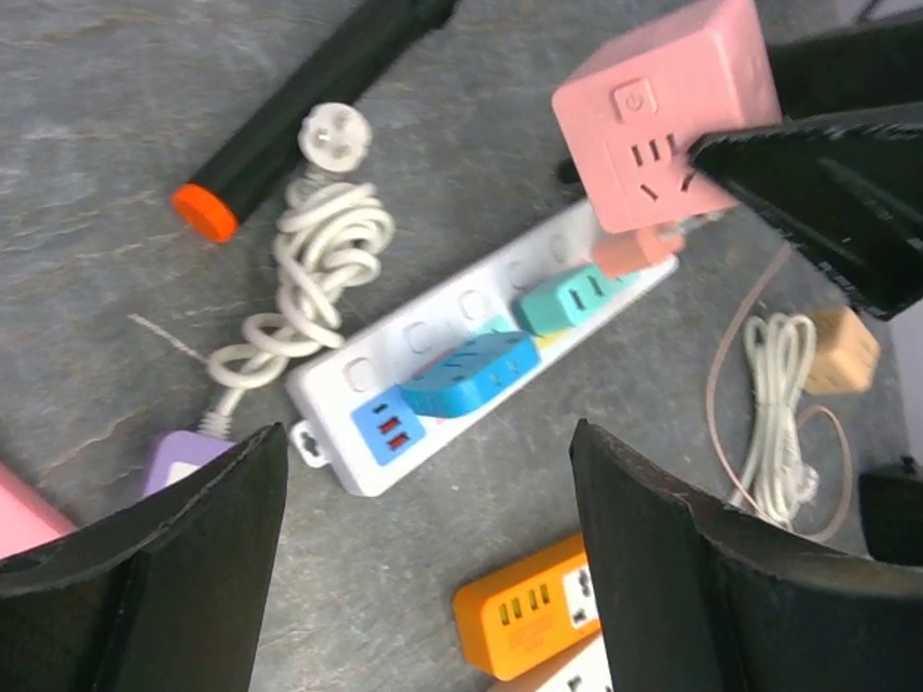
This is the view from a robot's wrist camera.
Input: For an arm entering from the right edge of the camera's view, which of the white plug seen at <335, 136> or the pink cube socket seen at <675, 82> is first in line?
Output: the pink cube socket
Input: Starting at the white plug seen at <335, 136> in the picture, which direction, right or left, leads horizontally to the orange power strip seen at <527, 612>?
Output: right
Input: To list the pink cube socket seen at <675, 82> after the orange power strip seen at <527, 612> when naming things across the image from one edge to the other, which edge, left or right, do you begin at?
Output: left
Input: Reading the image from its top edge downward, does the orange power strip seen at <527, 612> come before the white plug seen at <335, 136>?
Output: no
Input: Suppose the photo is turned upside down. Does the orange power strip seen at <527, 612> end up nearer the top than the pink cube socket seen at <675, 82>?
Output: yes
